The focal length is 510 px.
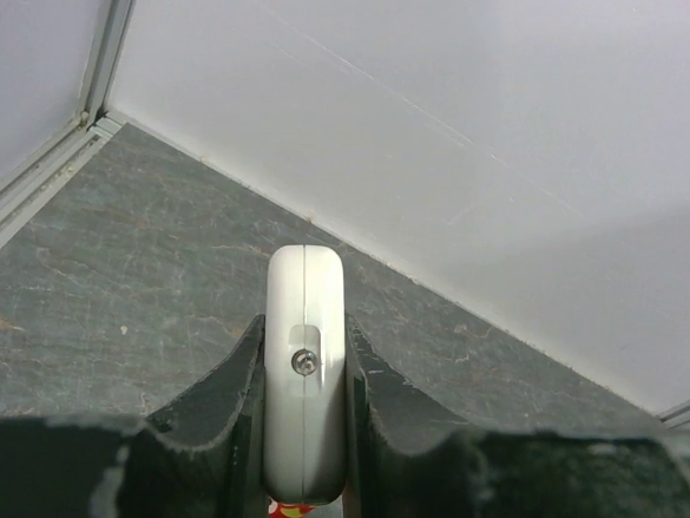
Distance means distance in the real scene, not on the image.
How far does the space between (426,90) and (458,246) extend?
10.56 inches

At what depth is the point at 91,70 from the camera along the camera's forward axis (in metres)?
0.694

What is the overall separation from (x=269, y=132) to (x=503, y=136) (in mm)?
334

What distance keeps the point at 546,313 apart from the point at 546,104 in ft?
1.270

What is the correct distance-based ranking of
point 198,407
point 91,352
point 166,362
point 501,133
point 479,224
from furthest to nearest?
point 479,224
point 501,133
point 166,362
point 91,352
point 198,407

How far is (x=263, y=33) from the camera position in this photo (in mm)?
665

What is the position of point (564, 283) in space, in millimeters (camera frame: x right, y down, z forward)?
(365, 41, 868)

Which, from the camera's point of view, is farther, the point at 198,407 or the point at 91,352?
the point at 91,352

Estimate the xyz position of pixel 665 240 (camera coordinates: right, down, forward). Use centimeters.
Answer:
(48.5, -2.9, 79.5)

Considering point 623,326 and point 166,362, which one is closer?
point 166,362

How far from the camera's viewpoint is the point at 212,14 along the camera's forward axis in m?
0.655

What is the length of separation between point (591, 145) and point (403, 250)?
0.315 m

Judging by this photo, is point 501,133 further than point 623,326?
No

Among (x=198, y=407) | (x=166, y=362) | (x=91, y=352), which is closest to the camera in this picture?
(x=198, y=407)

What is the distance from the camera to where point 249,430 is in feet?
0.245

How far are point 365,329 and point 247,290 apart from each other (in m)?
0.180

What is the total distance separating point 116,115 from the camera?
2.460 ft

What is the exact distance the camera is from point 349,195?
80.6 cm

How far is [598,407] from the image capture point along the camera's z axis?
3.013ft

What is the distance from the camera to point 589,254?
2.714 feet

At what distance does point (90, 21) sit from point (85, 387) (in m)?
0.460

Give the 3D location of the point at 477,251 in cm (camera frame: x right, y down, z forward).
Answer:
(21.5, -1.2, 84.8)

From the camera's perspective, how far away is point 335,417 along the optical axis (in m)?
0.104
